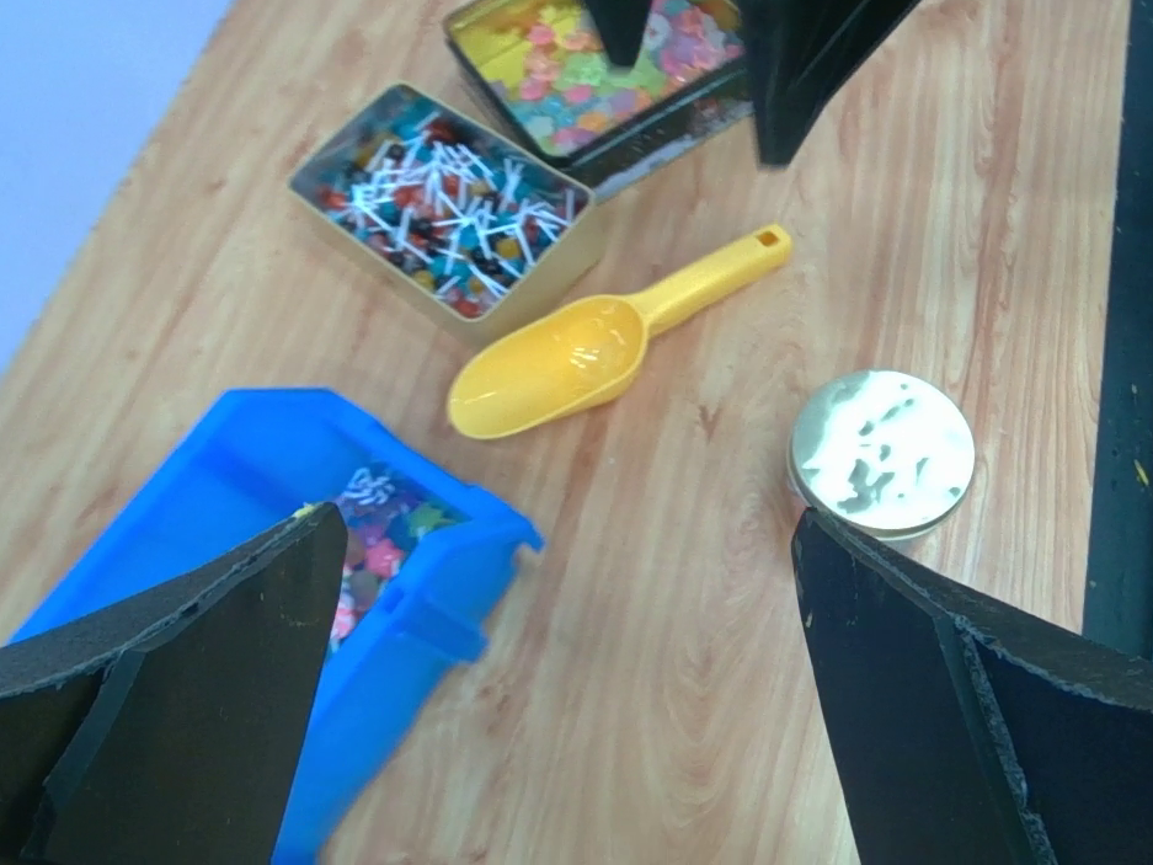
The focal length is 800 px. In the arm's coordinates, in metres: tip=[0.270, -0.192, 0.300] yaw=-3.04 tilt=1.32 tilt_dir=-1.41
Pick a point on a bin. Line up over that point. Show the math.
Bin: pixel (199, 516)
Spot straight below the gripper: (691, 704)
Gap right in the picture ~ -0.240 m
Gap up in the picture ~ 0.085 m
Picture right, in the arm's axes = (cos(yaw), sin(yaw)) = (cos(-3.04), sin(-3.04)) = (-0.995, -0.101)
Picture up, in the arm's axes = (-sin(yaw), cos(yaw)) = (0.101, -0.995)
Move = gap right * picture right + gap up * picture up = -0.240 * (-0.995, -0.101) + 0.085 * (0.101, -0.995) = (0.247, -0.060) m
Target = tip + move = (0.270, -0.192) + (0.247, -0.060) = (0.517, -0.252) m
Distance to move = sqrt(0.247**2 + (-0.060)**2) = 0.254 m
Already lined up (within 0.02 m)? 0.254 >= 0.02, so no
